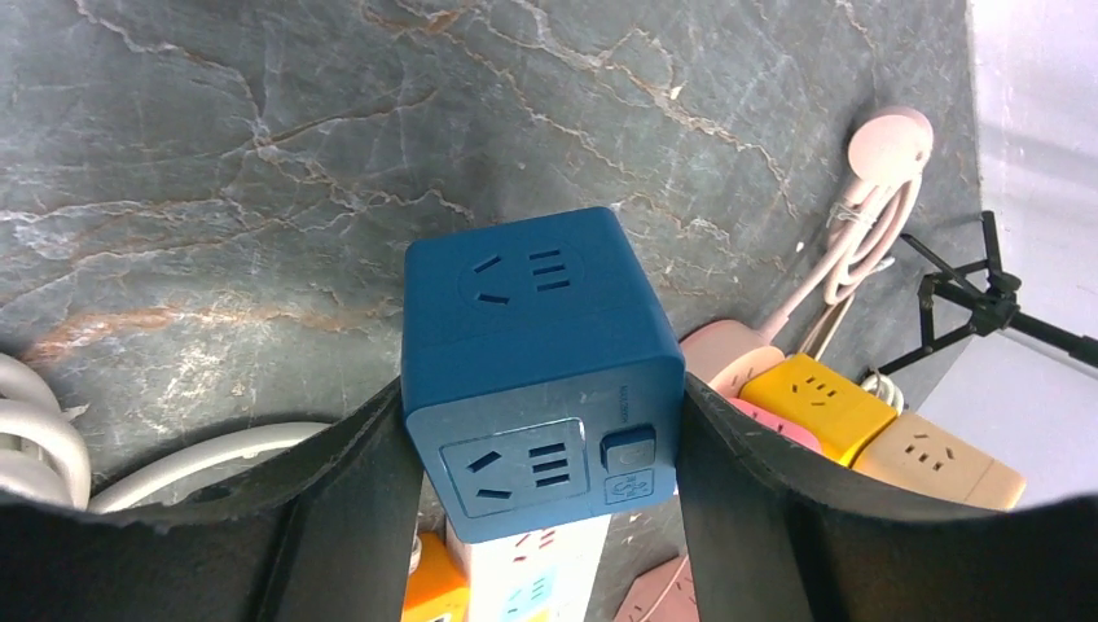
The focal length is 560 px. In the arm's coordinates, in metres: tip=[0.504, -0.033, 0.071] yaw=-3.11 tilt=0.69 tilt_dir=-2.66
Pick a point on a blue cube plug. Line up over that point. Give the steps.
Blue cube plug: pixel (543, 372)
Spot straight below the gripper: (550, 383)
Offset right in the picture ≈ -0.019 m
Offset up in the picture ≈ 0.030 m
Picture right, in the arm's axes = (cos(yaw), sin(yaw)) = (cos(-3.11), sin(-3.11)) = (-1.000, -0.032)
Picture up, in the arm's axes = (-sin(yaw), cos(yaw)) = (0.032, -1.000)
Move = offset right × picture right + offset up × picture up = -0.019 × (-1.000, -0.032) + 0.030 × (0.032, -1.000) = (0.020, -0.029) m
New position = tip + move = (0.504, -0.033) + (0.020, -0.029) = (0.524, -0.062) m
Length of the move = √(0.020² + (-0.029)²) = 0.035 m
Lined up already (within 0.02 m)? 0.035 ≥ 0.02, so no
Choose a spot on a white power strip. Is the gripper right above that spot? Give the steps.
White power strip: pixel (531, 569)
Spot straight below the gripper: (550, 383)
Offset right in the picture ≈ 0.011 m (as if seen from straight overhead; perspective puts the point's pixel left of the landing spot)
Offset up in the picture ≈ -0.142 m
Picture right, in the arm's axes = (cos(yaw), sin(yaw)) = (cos(-3.11), sin(-3.11)) = (-1.000, -0.032)
Picture up, in the arm's axes = (-sin(yaw), cos(yaw)) = (0.032, -1.000)
Move = offset right × picture right + offset up × picture up = 0.011 × (-1.000, -0.032) + (-0.142) × (0.032, -1.000) = (-0.016, 0.142) m
New position = tip + move = (0.504, -0.033) + (-0.016, 0.142) = (0.488, 0.109) m
Length of the move = √((-0.016)² + 0.142²) = 0.143 m
Lined up (within 0.02 m)? 0.143 ≥ 0.02, so no
